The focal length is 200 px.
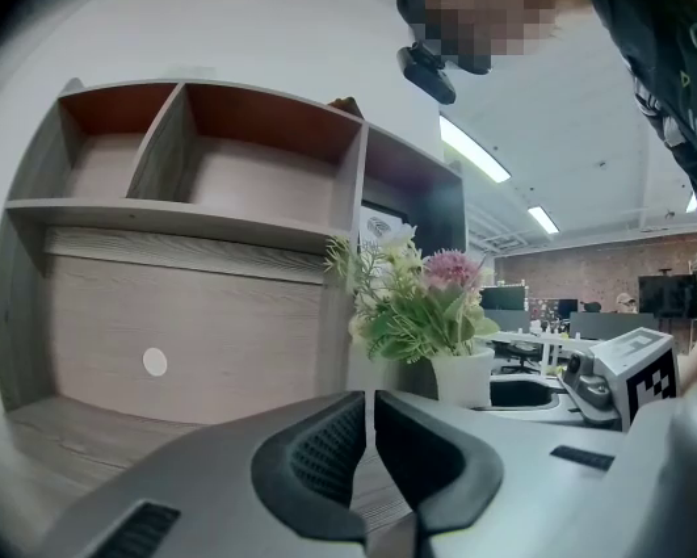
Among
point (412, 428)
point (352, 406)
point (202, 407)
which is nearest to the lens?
point (412, 428)

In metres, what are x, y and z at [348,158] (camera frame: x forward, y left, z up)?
(0.344, 0.004, 0.225)

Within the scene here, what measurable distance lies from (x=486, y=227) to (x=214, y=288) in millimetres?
4511

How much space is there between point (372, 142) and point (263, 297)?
351mm

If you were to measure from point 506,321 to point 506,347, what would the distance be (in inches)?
43.46

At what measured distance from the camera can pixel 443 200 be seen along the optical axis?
1.478 ft

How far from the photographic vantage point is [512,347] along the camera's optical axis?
2482 millimetres

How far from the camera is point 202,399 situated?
0.275 metres

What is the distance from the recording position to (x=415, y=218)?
49.5cm

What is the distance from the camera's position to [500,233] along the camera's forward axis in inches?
135.04

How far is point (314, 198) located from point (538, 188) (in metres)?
3.675

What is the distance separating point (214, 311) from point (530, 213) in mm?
4193

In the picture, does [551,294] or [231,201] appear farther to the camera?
[551,294]

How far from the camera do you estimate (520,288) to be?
1844 mm

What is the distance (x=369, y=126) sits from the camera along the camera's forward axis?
0.308 meters

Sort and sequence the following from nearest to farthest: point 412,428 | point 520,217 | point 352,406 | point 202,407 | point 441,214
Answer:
point 412,428 → point 352,406 → point 202,407 → point 441,214 → point 520,217

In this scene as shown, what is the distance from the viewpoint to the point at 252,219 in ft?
0.743

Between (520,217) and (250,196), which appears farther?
(520,217)

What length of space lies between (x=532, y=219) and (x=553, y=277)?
142.3 cm

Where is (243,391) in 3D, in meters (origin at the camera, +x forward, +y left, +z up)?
(0.304, 0.192, -0.196)

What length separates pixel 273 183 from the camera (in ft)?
1.215

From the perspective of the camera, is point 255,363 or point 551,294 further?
point 551,294

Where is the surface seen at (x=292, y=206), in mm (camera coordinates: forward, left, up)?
(381, 112, 142)
